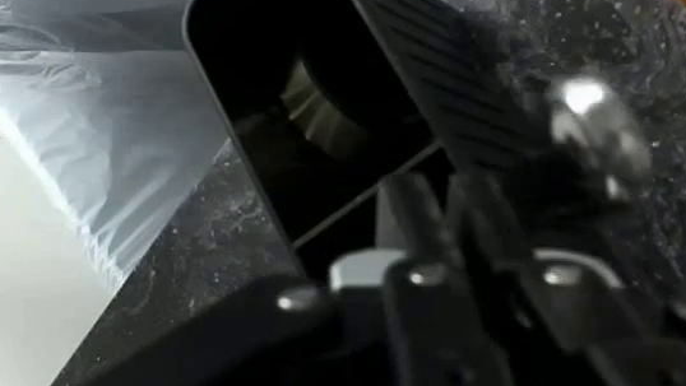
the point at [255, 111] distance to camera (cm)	32.6
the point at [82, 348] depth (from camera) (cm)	48.7
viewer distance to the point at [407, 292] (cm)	12.5
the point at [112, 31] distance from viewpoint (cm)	87.5
